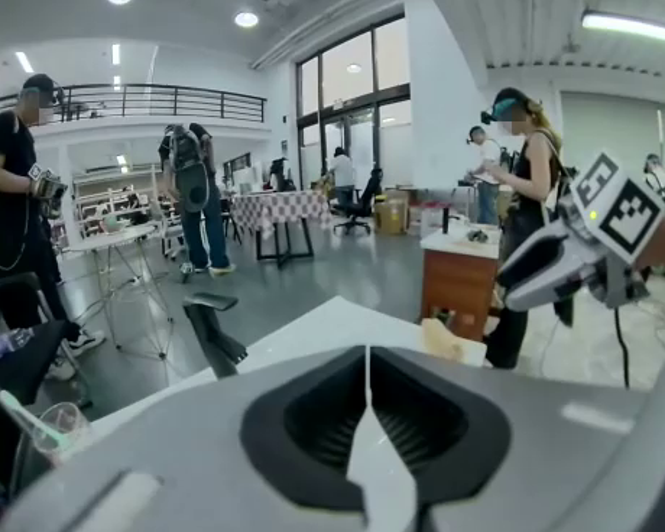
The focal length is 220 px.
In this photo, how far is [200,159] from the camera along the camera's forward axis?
188.8 cm

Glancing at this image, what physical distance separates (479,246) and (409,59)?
3.94 m

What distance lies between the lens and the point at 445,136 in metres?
2.84

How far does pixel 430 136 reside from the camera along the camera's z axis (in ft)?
9.89

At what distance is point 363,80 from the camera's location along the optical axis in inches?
146.18

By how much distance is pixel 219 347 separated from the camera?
1.101ft

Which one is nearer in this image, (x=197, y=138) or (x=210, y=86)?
(x=197, y=138)

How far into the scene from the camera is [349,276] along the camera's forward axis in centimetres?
203.0

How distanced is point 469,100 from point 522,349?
11.399 feet

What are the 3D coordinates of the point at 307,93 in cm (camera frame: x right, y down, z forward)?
(-81.1, -453.7, 477.4)

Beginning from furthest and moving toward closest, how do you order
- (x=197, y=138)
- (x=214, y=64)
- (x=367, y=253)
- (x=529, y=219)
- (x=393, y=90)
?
(x=214, y=64)
(x=393, y=90)
(x=367, y=253)
(x=197, y=138)
(x=529, y=219)

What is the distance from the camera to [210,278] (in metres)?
2.17

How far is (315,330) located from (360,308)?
0.14 metres

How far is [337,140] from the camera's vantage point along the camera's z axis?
15.415 feet

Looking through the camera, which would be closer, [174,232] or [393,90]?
[174,232]

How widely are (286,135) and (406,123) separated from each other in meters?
3.27

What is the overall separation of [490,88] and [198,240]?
14.686ft

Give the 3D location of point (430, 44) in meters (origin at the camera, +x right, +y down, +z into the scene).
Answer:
(1.526, -3.717, 2.319)

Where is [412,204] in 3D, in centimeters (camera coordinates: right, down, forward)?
(131.6, -100.7, 333.2)

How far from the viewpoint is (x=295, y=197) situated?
203.1 cm

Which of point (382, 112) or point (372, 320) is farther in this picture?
point (382, 112)

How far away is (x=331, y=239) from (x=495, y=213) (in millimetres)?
2332

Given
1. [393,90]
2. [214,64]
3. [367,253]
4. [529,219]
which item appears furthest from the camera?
[214,64]
